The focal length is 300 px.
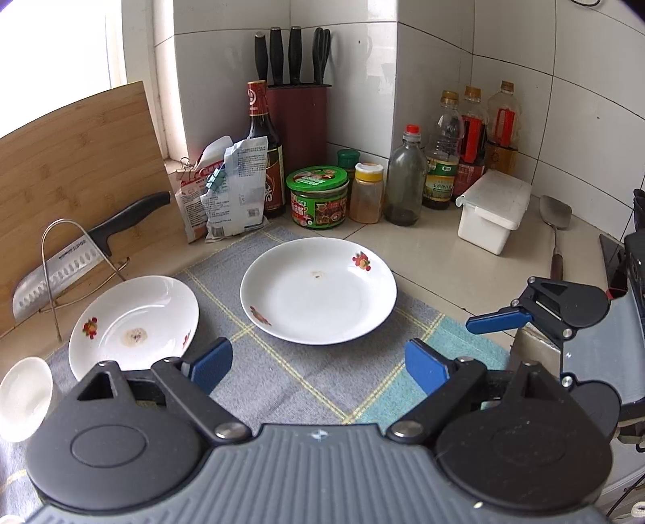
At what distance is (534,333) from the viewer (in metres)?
0.32

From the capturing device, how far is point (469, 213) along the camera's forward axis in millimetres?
444

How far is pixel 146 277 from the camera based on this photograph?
35.8 centimetres

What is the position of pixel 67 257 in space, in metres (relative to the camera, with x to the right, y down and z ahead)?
(-0.334, -0.017, 0.295)

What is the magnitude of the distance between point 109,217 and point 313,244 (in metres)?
0.29

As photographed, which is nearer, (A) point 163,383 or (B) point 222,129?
(A) point 163,383

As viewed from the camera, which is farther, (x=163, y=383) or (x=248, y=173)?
(x=248, y=173)

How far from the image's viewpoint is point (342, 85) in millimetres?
473

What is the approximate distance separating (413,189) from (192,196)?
0.36m

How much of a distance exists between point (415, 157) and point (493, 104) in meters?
0.36

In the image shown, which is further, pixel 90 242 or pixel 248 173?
pixel 248 173

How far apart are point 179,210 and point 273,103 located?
236mm

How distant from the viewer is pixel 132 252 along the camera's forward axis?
372 mm

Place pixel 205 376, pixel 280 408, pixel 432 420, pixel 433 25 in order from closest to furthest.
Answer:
pixel 432 420 < pixel 205 376 < pixel 280 408 < pixel 433 25

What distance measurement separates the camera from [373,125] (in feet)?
1.57

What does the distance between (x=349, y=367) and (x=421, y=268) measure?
0.20 meters

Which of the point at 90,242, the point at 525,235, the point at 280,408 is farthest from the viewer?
the point at 525,235

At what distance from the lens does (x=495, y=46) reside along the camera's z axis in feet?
1.71

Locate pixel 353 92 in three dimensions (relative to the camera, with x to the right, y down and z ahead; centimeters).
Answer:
(6.2, -31.7, 46.6)

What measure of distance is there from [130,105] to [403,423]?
1.596ft

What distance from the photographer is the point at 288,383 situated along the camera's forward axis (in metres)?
0.28

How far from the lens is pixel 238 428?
0.06 m

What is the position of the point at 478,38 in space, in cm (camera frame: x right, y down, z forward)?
(43.0, -62.5, 53.7)
